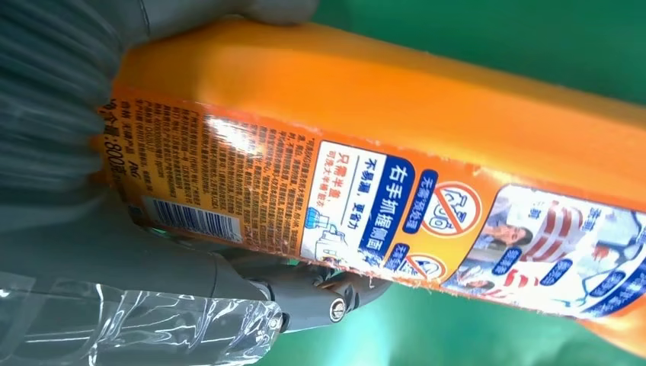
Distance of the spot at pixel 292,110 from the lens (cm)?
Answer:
8.1
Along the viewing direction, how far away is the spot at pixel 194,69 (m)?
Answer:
0.081
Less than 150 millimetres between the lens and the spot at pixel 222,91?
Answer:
Yes.
